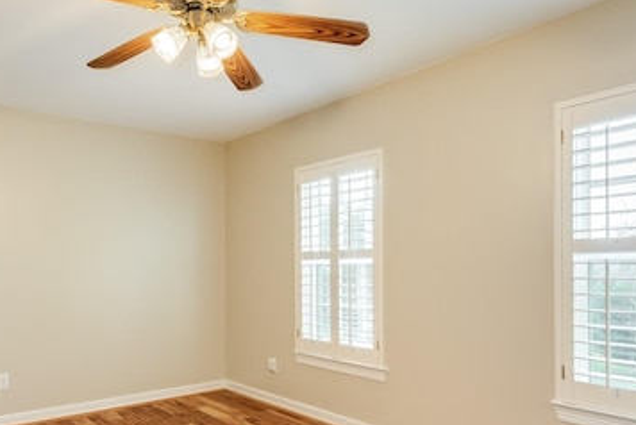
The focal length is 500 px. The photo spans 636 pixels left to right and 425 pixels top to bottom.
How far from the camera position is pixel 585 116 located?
9.27ft

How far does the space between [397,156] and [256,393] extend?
8.59 feet

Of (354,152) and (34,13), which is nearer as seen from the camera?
(34,13)

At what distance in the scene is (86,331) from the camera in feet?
13.7

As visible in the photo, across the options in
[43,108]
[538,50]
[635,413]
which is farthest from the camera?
[43,108]

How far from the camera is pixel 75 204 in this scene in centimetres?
425

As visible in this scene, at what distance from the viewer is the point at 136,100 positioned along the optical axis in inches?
154

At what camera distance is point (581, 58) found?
289 cm

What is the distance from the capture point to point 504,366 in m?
3.00

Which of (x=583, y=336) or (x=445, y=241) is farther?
(x=445, y=241)

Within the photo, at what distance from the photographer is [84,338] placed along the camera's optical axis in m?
4.16

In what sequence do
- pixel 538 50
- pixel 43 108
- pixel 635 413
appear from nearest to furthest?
pixel 635 413
pixel 538 50
pixel 43 108

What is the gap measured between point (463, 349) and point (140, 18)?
267cm

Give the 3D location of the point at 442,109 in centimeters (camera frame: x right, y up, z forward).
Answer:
(78, 64, 346)

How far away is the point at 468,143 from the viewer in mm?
3310

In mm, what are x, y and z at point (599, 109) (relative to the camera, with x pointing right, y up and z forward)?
(1385, 493, 2781)

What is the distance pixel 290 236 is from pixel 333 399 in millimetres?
1447

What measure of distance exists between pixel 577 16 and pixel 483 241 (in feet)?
4.14

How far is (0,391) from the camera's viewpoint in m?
3.64

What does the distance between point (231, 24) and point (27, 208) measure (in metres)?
2.75

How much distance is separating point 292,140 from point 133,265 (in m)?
1.87

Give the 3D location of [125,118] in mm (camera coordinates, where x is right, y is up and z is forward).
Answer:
(-1705, 813, 4385)
